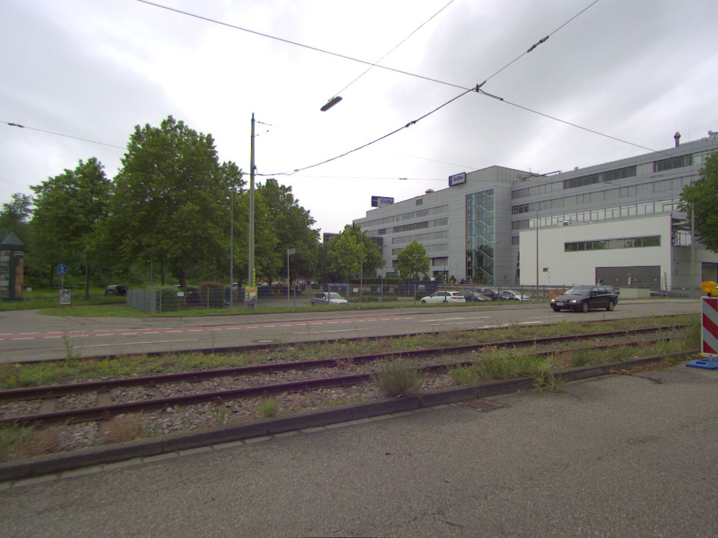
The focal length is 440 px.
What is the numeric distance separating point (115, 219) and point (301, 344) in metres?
32.3

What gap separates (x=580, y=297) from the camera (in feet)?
81.2

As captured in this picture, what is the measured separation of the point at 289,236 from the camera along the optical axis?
2663 inches

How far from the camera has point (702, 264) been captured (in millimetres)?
70619

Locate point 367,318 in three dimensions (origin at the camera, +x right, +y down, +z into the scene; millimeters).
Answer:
(345, 2050, 19209)

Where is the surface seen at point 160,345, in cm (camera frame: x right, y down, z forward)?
(-473, 176, 1036)

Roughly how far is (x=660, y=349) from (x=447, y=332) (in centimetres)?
496

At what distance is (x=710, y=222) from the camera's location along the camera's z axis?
182ft

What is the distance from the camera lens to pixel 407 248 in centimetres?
7884

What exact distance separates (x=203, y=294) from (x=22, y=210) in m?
68.6

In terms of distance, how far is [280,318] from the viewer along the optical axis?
19.4 m

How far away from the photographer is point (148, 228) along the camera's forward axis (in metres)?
36.5

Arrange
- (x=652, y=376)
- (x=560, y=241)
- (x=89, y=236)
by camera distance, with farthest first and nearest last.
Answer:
(x=560, y=241) → (x=89, y=236) → (x=652, y=376)

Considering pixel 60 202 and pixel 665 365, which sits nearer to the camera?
pixel 665 365

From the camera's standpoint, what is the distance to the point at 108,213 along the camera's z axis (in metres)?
36.2

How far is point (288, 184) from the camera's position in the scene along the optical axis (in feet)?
227

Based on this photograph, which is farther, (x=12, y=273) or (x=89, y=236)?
(x=89, y=236)

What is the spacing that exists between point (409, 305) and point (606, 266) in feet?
172

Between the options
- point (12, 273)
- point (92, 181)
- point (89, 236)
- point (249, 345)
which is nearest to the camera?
point (249, 345)

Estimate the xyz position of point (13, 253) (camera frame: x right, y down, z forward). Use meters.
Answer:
(-25.87, -1.07, 32.36)

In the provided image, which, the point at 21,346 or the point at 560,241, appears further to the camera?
the point at 560,241

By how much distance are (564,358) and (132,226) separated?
129 ft

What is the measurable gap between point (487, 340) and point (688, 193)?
5887 centimetres
